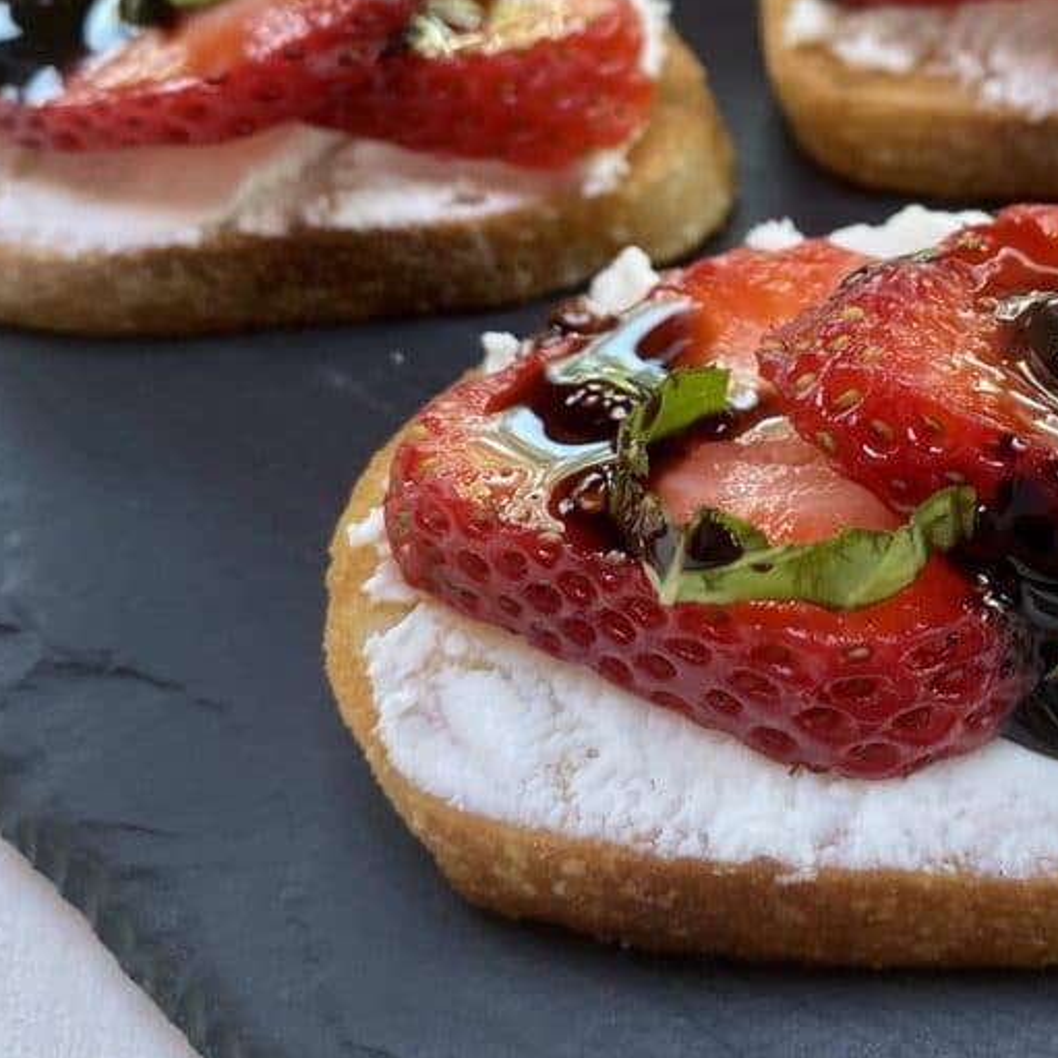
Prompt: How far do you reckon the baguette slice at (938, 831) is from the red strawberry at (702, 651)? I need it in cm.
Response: Approximately 1.9cm

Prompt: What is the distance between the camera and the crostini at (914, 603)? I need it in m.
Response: Approximately 0.185m

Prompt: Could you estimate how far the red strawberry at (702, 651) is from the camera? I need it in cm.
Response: Approximately 18.6cm

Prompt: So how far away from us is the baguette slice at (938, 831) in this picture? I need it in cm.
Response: Approximately 19.0cm

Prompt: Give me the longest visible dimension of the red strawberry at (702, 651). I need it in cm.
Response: Approximately 4.1cm

